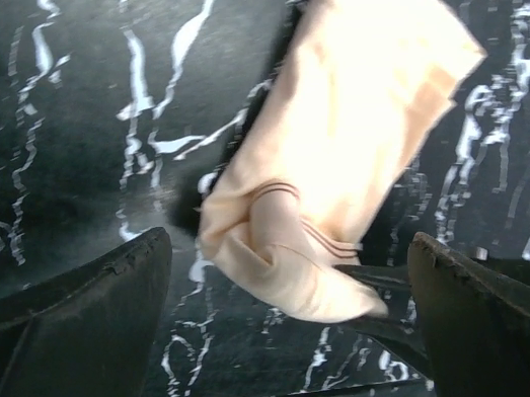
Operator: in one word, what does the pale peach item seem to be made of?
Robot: fabric
Operator: Compute the distance along the gripper's forward axis from the finger tips to the spot seen at (349, 113). Round it. Write numbers in words.
Robot: Eight centimetres.
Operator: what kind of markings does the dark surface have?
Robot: it has irregular white and grey veins running across it, like marble.
Operator: distance left right from fingers to the spot seen at (349, 113)? Round it. Write numbers in words.
Robot: Three centimetres to the right.
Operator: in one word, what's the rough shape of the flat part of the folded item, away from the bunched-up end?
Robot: rectangular
